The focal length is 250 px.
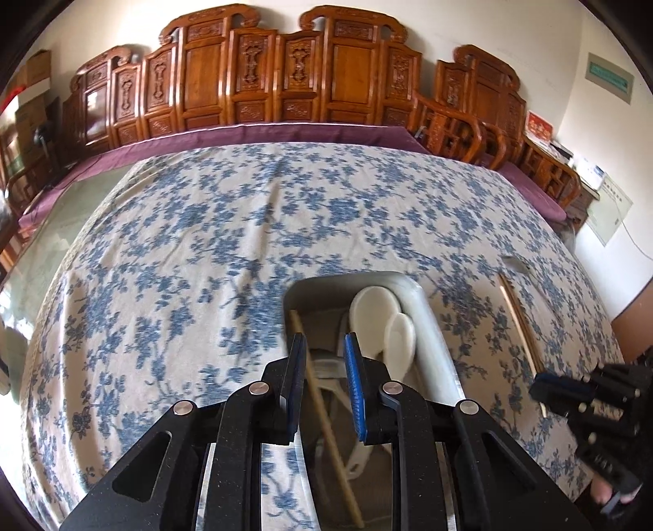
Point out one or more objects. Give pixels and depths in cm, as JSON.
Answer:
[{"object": "metal tray", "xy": [432, 343], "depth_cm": 19.0}, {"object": "chopstick", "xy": [326, 420], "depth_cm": 16.2}]

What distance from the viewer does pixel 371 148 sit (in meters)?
0.544

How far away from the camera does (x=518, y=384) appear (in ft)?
0.669

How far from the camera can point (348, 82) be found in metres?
0.897

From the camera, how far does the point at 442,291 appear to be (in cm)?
28.0

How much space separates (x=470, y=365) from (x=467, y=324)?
5.0 cm

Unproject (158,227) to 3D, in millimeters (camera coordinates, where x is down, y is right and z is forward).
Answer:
(-75, -248, 307)

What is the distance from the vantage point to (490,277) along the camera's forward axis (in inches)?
11.99

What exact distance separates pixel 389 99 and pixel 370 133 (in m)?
0.271

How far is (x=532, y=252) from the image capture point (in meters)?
0.365

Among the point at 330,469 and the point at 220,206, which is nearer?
the point at 330,469

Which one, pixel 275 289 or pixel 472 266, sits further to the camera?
pixel 472 266

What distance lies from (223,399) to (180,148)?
3.176ft

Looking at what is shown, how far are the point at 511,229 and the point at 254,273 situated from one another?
1.586ft

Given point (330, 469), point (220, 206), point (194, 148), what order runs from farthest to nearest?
1. point (194, 148)
2. point (220, 206)
3. point (330, 469)

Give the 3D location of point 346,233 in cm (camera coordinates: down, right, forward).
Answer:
(-5.8, 2.7, 32.6)

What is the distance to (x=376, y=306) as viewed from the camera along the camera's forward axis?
222mm

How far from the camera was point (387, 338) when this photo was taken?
0.694ft
